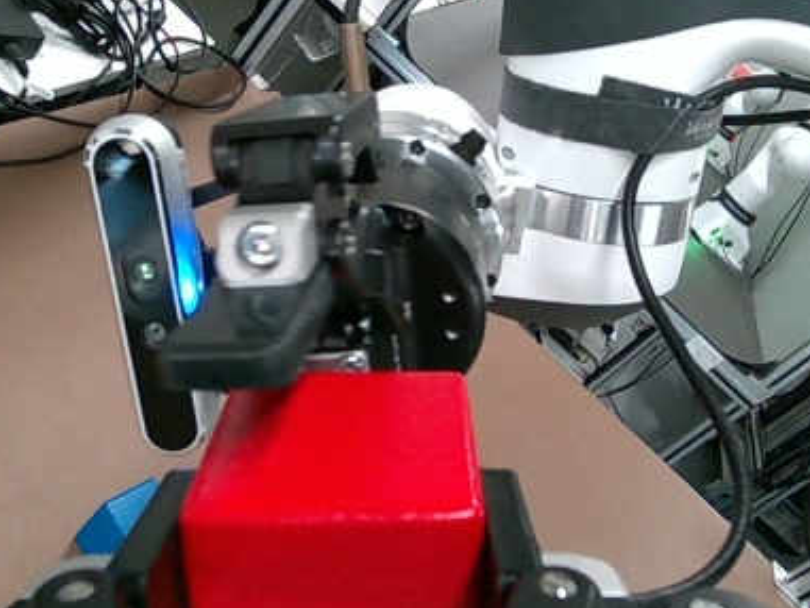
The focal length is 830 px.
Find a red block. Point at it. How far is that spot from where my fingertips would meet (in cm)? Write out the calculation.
Where the fingertips would meet: pixel (337, 514), depth ≈ 16.4 cm
Red block: pixel (332, 524), depth ≈ 12.3 cm
Ahead = object depth - fingertip depth = 12.3 - 16.4 = -4.1 cm
Right of the fingertips ≈ 0.2 cm
Down from the fingertips ≈ -1.4 cm
Straight-line distance = √(ahead² + right² + down²) = √((-4.1)² + 0.2² + (-1.4)²) = 4.3 cm
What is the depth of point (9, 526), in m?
0.590
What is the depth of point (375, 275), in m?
0.203
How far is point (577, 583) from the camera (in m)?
0.115
